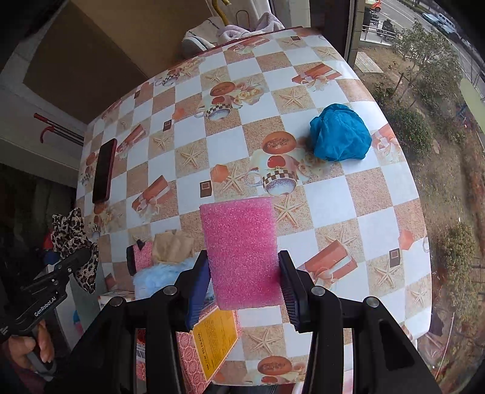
### A shout from the camera bounces off each object. Which of the blue rag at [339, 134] or the phone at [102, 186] sends its echo back slower?
the phone

### Suppose a person claims the blue rag is closer to the lens than the pink foam sponge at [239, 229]. Is that person right or wrong?
wrong

### Which side edge of the image does the blue rag fail to be nearer to than the pink foam sponge, left or right?
left

### Hit the blue rag sideways toward the nearest side edge of the frame. Which way is that, right or left?
right

### Would a stick that only spans the distance from the camera to the pink foam sponge be long enough to touch the phone from the camera?
no

### If someone meant to list the phone and the pink foam sponge from left to right but mistakenly went right to left, which would they name first, the pink foam sponge or the phone?
the pink foam sponge

